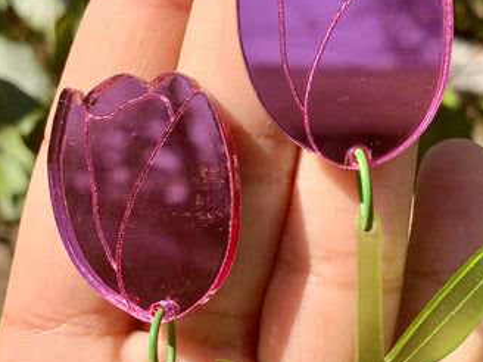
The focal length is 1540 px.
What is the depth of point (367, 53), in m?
0.226
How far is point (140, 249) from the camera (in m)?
0.227
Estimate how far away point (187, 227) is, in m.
0.227
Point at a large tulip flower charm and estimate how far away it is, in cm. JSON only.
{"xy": [360, 112], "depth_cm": 22.4}
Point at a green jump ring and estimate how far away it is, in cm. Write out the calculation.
Position in the image: (364, 187)
Opposite edges: (360, 146), (368, 231)
Span in pixels = sqrt((368 - 360)^2 + (231 - 146)^2) = 85 px
Actual span ≈ 1.2 cm
Distance = focal length * actual span / span in pixels = 1540 * 1.2 / 85 = 21.7 cm
